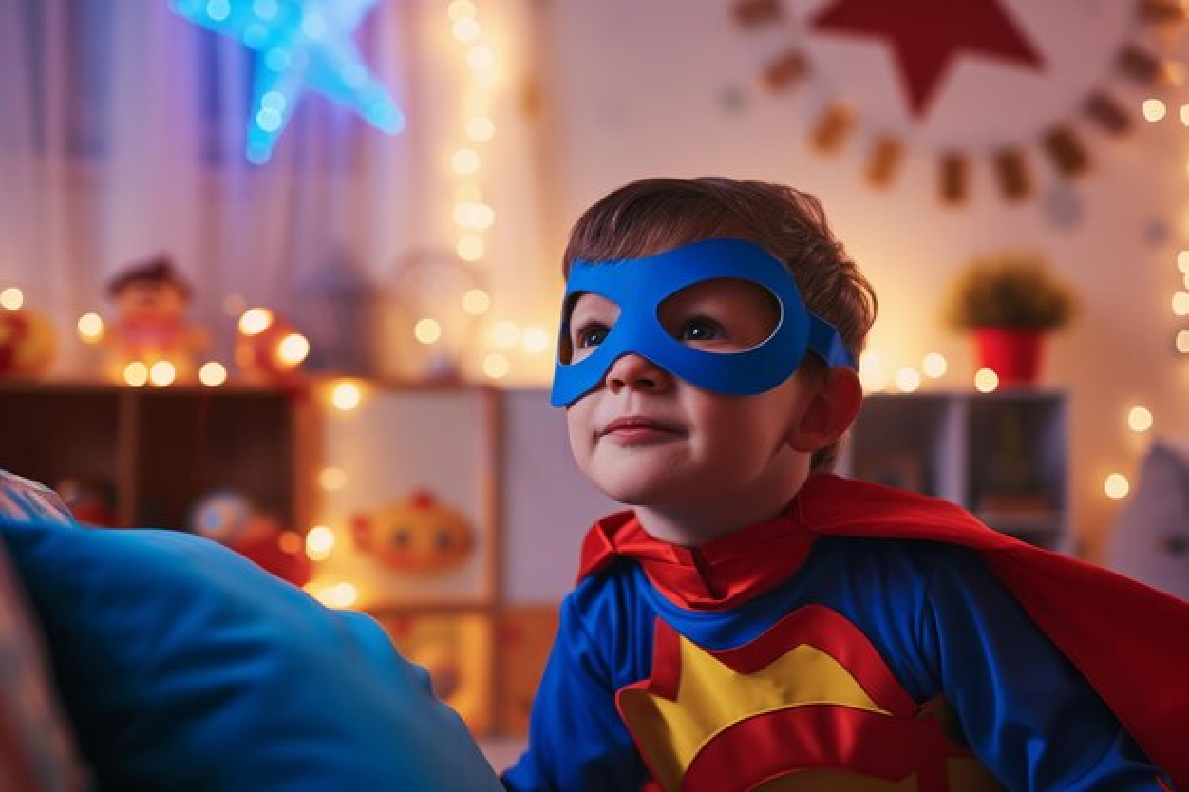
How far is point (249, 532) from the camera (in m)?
2.484
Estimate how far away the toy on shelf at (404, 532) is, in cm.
260.0
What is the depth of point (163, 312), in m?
2.676
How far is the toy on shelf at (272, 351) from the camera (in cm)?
263.3
